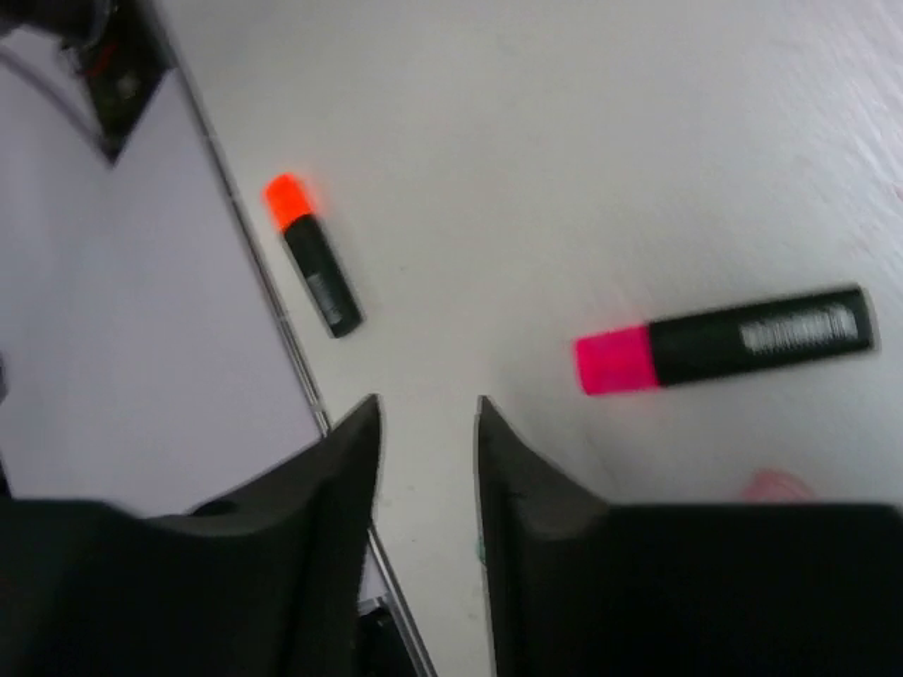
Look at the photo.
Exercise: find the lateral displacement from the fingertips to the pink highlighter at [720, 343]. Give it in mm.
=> 106 mm right, approximately.
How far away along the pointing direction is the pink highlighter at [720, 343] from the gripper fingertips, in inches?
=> 2.0 in in the pointing direction.
